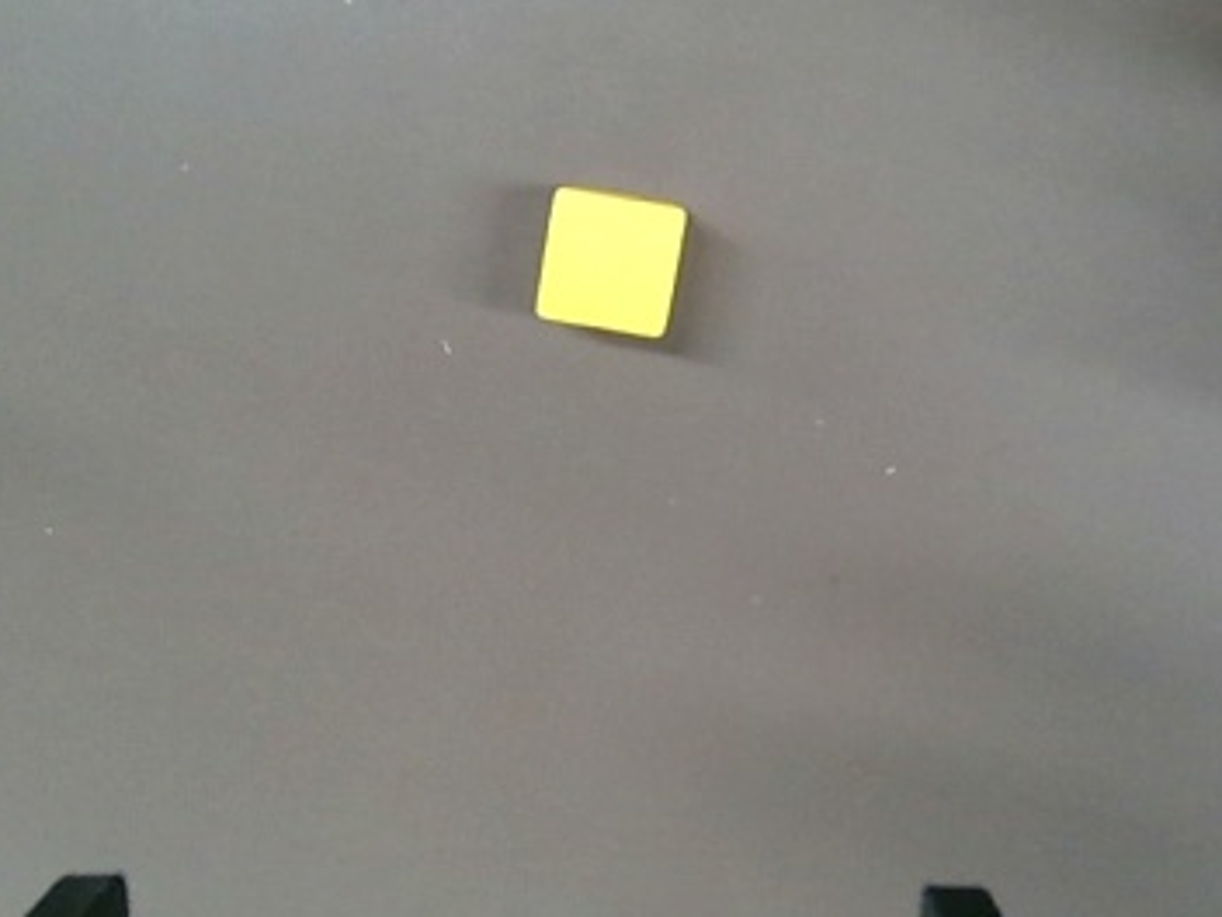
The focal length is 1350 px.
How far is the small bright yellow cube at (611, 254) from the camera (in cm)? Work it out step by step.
True size ≈ 4.9 cm
Edges: (600, 326), (621, 196)
Size in pixels = √((621 - 600)² + (326 - 196)²) = 132 px
Depth = focal length · true size / size in pixels = 1350 · 4.9 / 132 = 50.1 cm
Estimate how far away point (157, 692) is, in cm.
59.8
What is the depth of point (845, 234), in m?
0.547
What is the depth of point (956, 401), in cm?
55.8
